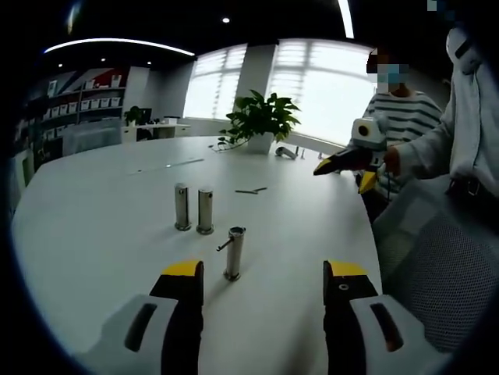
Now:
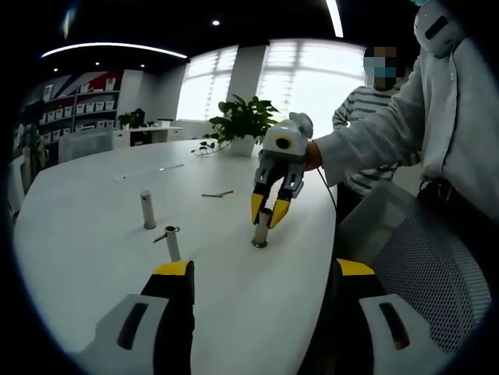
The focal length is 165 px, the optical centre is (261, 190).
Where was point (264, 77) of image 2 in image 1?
[274, 76]
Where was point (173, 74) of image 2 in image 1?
[180, 72]
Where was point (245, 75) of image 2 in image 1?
[254, 74]
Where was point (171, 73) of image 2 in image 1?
[178, 71]
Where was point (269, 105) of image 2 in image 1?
[288, 103]
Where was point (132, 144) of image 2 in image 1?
[138, 140]
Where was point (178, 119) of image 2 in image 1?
[185, 116]
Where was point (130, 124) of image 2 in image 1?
[136, 121]
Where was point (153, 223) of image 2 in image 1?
[188, 223]
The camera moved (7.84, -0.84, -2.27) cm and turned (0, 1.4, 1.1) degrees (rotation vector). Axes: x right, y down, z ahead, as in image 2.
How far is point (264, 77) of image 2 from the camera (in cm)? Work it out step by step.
Same point in image 1: (274, 76)
Lens distortion: too large to triangulate
Estimated depth ~ 242.0 cm
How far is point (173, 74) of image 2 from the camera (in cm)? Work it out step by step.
Same point in image 1: (180, 72)
Lens distortion: too large to triangulate
Estimated depth ~ 340.9 cm
